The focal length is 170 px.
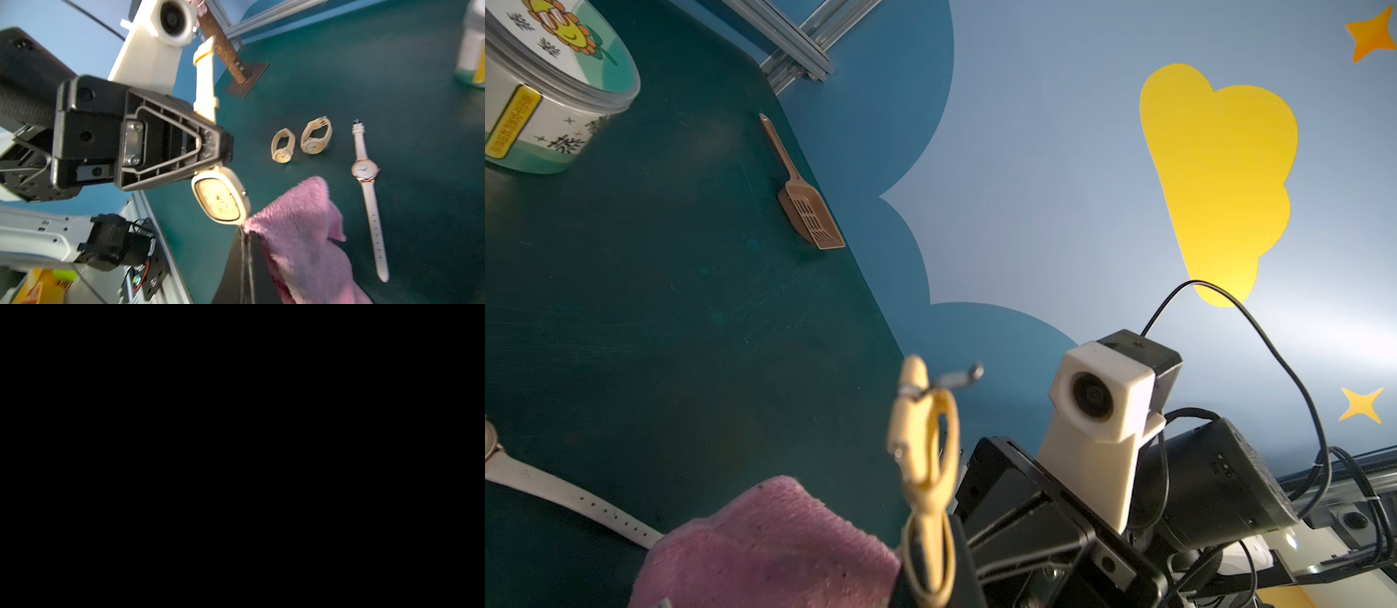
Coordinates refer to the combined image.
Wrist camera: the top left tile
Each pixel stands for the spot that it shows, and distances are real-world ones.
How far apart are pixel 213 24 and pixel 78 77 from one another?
1.480 ft

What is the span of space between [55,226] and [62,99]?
34.0 centimetres

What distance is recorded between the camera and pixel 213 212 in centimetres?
10.2

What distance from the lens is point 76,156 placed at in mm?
102

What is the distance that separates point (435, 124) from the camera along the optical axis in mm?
235

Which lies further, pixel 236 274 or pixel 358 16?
pixel 358 16

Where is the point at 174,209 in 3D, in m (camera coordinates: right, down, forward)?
(-0.188, 0.172, 0.470)

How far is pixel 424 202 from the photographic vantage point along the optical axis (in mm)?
201

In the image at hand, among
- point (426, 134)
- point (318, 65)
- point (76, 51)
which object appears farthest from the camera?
point (76, 51)

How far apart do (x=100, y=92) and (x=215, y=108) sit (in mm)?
72

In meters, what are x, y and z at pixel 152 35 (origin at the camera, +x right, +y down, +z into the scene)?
(-0.064, -0.071, 0.121)

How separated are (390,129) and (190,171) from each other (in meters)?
0.31

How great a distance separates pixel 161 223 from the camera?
1.537 feet

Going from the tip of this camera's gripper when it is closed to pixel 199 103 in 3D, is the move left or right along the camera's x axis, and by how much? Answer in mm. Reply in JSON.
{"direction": "left", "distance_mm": 26}

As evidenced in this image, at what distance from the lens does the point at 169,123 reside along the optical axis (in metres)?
0.12

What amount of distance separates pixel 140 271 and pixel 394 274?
48.4 cm

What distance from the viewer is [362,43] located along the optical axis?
39.4 cm

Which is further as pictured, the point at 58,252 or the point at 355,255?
the point at 58,252

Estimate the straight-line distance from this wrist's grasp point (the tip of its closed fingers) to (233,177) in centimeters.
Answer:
3.4

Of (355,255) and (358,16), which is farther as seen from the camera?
(358,16)

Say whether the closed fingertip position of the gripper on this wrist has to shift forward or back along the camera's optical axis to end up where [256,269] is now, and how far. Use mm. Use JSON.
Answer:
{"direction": "back", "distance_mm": 27}

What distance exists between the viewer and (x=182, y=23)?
130 millimetres

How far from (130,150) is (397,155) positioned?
321 mm

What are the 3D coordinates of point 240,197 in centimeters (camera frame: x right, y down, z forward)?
(-0.1, 2.7, 8.8)

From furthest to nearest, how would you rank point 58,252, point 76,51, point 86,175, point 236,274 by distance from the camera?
1. point 76,51
2. point 58,252
3. point 86,175
4. point 236,274

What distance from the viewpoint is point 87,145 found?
0.342ft

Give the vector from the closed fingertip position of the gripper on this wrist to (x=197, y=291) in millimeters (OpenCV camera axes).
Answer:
(-82, 199, 210)
